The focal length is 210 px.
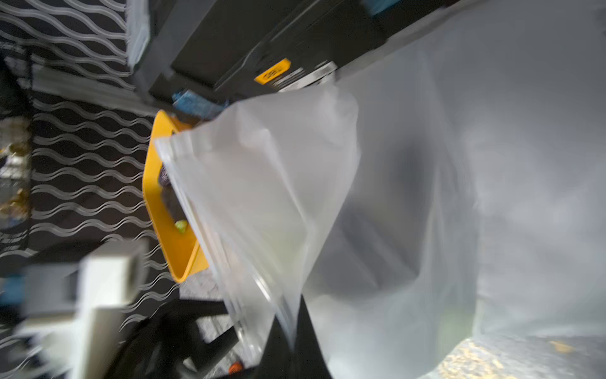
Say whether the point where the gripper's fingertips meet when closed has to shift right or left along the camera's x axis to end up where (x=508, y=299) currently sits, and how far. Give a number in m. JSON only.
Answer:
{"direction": "right", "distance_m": 0.174}

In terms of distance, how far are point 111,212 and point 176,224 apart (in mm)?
192

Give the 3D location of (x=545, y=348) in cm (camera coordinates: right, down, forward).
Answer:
(19.4, 11.6, 16.3)

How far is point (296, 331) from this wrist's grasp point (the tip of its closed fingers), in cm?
2.4

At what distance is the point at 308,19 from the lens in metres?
0.186

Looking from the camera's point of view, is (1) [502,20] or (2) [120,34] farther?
(2) [120,34]

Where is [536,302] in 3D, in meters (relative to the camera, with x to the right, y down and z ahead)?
(0.187, 0.084, 0.162)

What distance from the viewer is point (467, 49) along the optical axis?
0.646ft

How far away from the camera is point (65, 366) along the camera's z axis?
4.88 inches

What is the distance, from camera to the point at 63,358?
0.125 metres

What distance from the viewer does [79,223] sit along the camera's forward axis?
0.523 metres

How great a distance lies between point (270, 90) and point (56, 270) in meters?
0.266

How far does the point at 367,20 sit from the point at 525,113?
152mm

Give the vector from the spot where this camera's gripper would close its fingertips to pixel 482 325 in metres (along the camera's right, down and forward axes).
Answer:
(0.160, 0.061, 0.086)

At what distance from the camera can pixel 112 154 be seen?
598 millimetres

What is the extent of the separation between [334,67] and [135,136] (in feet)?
2.152

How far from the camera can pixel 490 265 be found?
7.00 inches

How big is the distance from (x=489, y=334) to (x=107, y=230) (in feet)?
2.485

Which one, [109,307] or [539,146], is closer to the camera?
[109,307]

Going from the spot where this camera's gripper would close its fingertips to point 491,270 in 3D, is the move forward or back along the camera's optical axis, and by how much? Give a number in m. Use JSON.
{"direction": "forward", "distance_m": 0.082}

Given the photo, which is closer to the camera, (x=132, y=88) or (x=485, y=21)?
(x=485, y=21)

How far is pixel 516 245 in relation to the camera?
0.168 m

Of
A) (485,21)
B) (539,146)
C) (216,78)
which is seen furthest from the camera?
(216,78)

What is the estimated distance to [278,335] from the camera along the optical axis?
0.070 m

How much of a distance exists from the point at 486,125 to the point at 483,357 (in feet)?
0.620

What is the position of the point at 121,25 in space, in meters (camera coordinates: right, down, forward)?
(-0.347, -0.301, 0.427)

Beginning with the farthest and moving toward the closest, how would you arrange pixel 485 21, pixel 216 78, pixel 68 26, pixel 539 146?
pixel 68 26 > pixel 216 78 > pixel 485 21 > pixel 539 146
